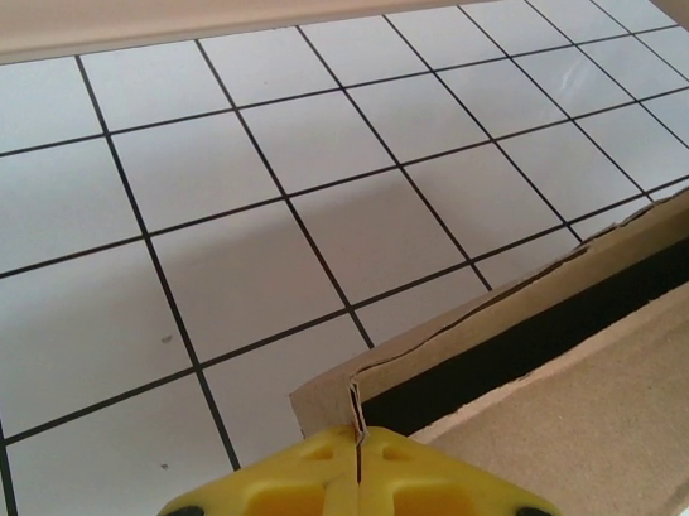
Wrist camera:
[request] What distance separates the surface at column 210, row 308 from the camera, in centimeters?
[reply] Around 30.4 centimeters.
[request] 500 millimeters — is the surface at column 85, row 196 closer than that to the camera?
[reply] Yes.
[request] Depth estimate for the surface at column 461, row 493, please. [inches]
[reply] Around 2.7 inches.
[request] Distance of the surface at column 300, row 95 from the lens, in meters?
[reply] Around 0.432 meters.
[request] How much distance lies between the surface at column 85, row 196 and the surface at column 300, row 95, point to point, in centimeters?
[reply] Around 19.4 centimeters.
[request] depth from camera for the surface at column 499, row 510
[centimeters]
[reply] Around 6.3 centimeters.
